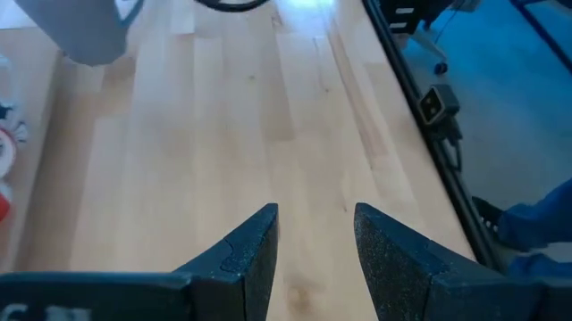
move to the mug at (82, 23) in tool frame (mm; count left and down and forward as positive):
(253, -95, 275)
